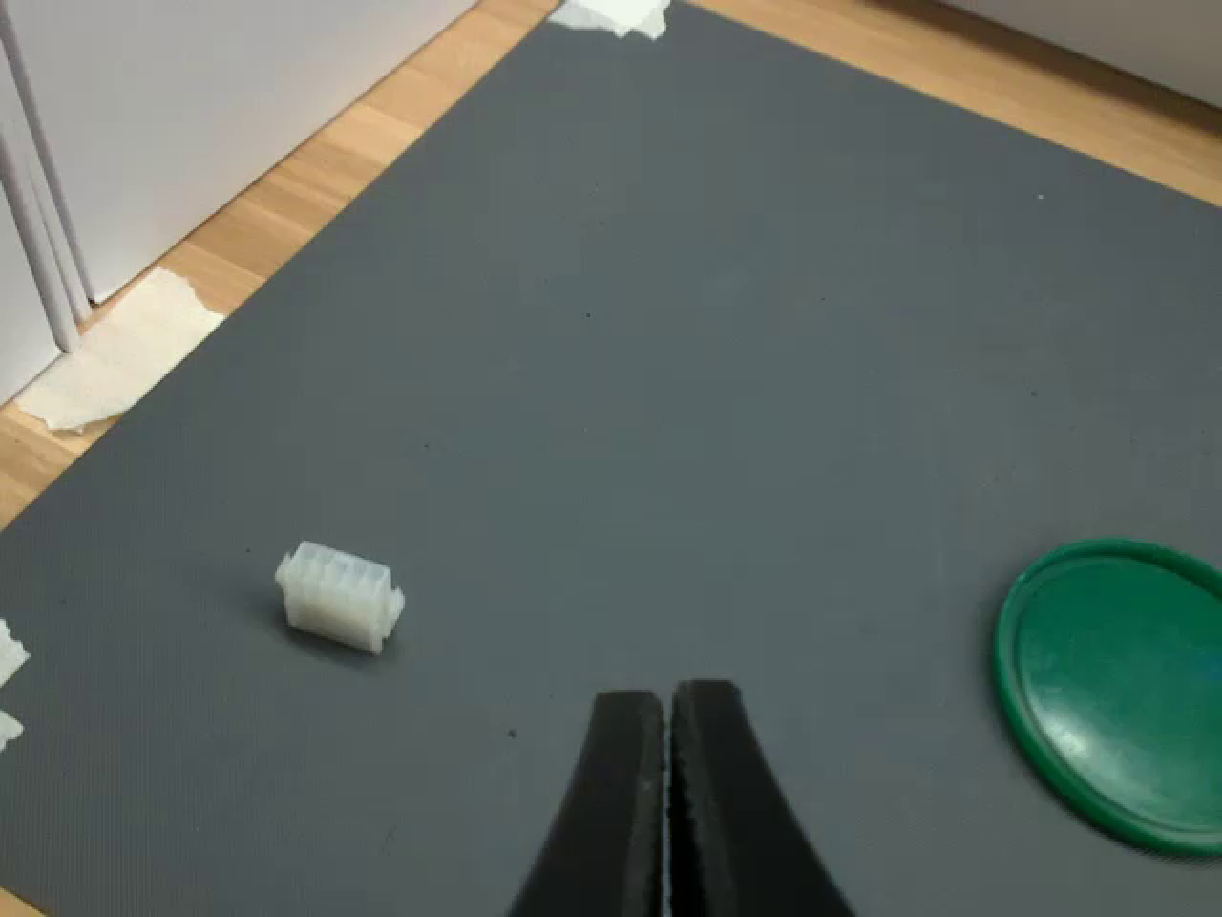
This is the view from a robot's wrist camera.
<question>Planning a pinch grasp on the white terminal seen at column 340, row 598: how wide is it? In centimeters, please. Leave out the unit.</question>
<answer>3</answer>
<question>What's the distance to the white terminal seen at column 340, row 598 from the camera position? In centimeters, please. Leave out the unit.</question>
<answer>27</answer>
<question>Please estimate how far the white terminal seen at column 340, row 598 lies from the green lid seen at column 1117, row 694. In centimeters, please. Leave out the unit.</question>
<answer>20</answer>
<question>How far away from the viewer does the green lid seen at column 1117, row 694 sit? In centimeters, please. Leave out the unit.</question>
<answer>30</answer>
